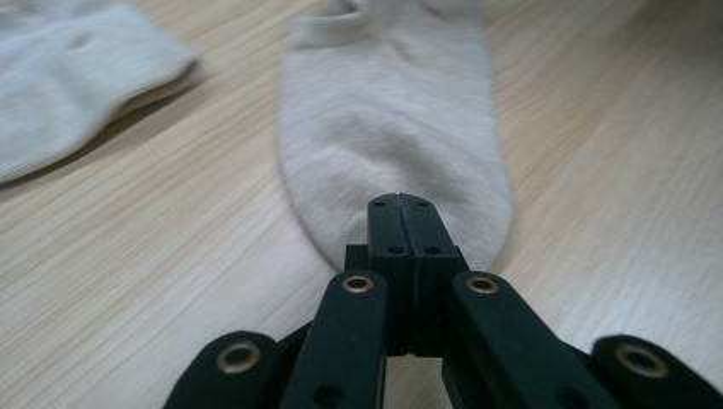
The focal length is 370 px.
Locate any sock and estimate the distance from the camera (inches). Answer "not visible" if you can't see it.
<393, 120>, 5.2 inches
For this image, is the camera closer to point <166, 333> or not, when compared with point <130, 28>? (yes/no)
yes
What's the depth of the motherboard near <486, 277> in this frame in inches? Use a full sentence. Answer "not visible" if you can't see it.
not visible
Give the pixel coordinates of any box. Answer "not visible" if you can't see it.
not visible
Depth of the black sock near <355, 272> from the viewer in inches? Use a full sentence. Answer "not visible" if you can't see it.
not visible
